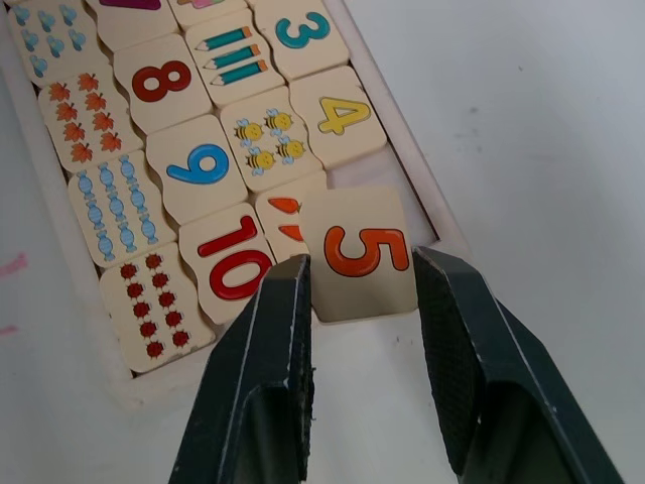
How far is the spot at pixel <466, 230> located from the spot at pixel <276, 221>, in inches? 2.9 in.
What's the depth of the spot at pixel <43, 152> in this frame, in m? 0.141 m.
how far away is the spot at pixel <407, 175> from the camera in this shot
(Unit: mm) 150 mm.
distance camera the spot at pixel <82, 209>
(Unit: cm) 13.7 cm.
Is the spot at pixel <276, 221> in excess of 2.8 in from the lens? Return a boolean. True
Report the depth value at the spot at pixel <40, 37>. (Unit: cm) 14.7 cm.
